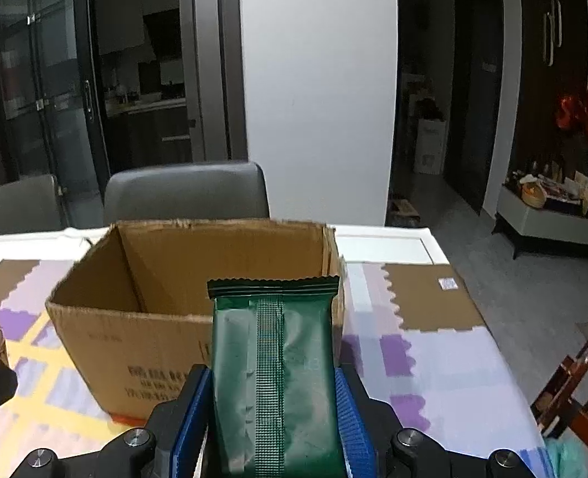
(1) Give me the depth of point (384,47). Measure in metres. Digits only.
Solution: 1.15
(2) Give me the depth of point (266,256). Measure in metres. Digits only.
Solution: 0.35
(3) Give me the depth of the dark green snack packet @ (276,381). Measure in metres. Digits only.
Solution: 0.11
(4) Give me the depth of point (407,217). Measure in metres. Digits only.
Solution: 1.86
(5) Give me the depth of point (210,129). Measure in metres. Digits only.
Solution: 1.52
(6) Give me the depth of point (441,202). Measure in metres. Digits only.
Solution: 2.76
